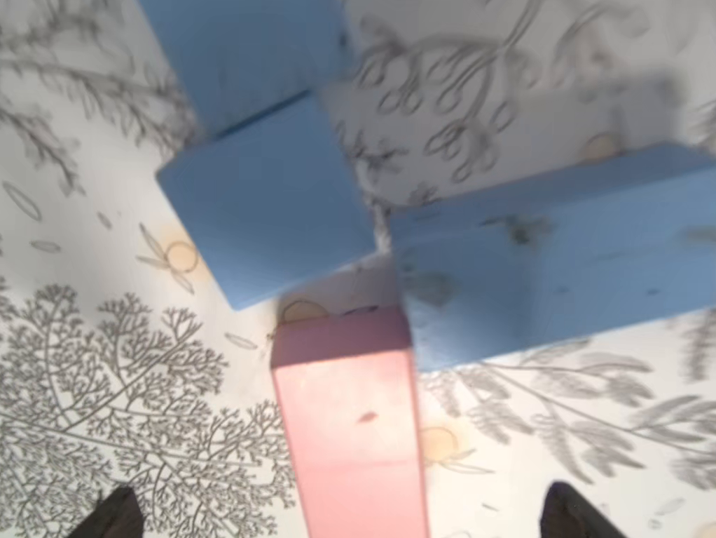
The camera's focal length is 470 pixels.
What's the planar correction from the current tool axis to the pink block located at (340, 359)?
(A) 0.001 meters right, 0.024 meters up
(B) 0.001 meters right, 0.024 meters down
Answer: A
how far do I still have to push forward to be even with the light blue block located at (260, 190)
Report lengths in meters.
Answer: 0.015 meters
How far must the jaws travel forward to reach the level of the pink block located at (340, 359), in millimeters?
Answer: 13 millimeters
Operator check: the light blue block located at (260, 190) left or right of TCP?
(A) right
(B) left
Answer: B
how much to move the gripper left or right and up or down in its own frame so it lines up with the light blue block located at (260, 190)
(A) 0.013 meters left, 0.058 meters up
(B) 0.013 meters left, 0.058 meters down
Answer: A
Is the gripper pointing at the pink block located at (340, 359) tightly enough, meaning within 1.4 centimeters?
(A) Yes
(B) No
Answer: B
